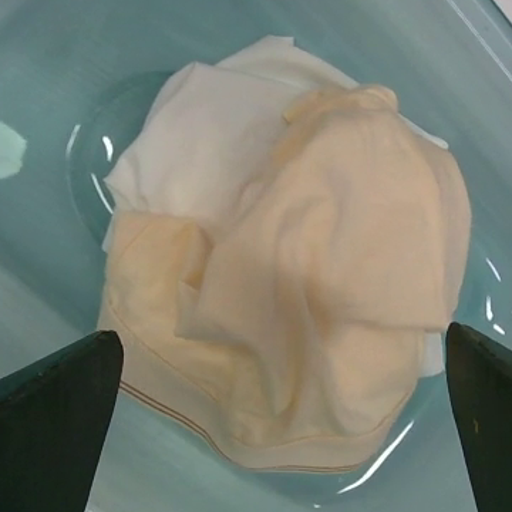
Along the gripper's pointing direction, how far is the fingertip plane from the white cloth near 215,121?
about 0.12 metres
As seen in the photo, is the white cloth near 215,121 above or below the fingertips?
above
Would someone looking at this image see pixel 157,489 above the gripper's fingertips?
no
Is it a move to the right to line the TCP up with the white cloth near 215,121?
no
